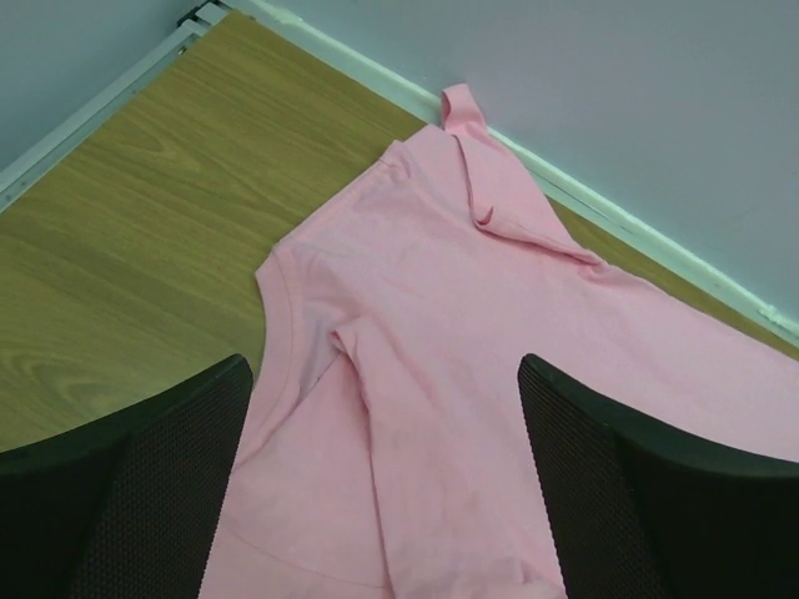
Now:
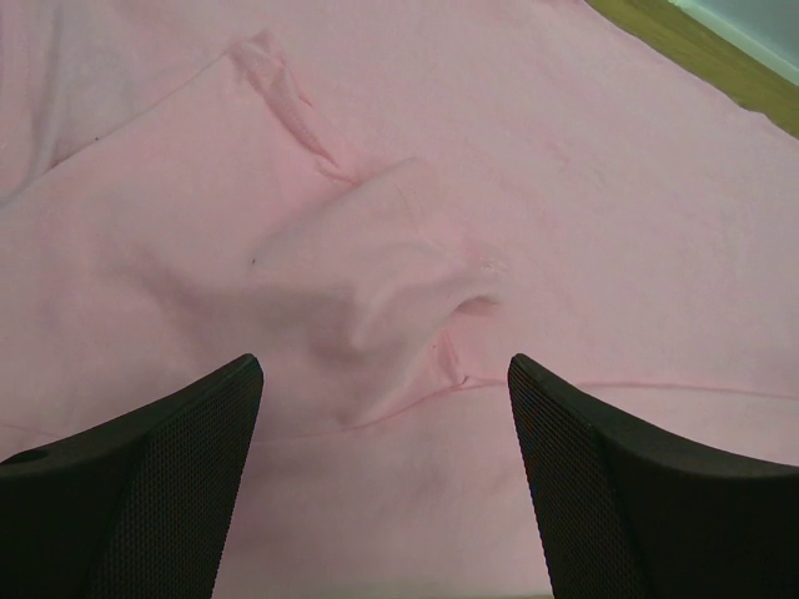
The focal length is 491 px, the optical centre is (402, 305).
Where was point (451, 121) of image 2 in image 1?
hidden
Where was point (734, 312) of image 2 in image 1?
out of view
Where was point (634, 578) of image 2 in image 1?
on the gripper
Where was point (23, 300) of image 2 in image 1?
[242, 505]
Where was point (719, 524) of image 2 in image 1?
on the gripper
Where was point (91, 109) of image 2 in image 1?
[311, 388]
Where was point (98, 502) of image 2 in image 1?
on the gripper
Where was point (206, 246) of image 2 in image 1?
[351, 492]
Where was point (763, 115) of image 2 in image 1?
out of view
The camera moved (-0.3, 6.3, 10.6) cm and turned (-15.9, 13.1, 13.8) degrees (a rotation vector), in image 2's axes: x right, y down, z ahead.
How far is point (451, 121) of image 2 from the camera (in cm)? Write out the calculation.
In image 1: hidden, so can't triangulate
Estimated depth ≈ 26.0 cm
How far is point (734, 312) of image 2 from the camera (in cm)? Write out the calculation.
In image 1: out of view, so can't triangulate
Estimated depth ≈ 33.3 cm
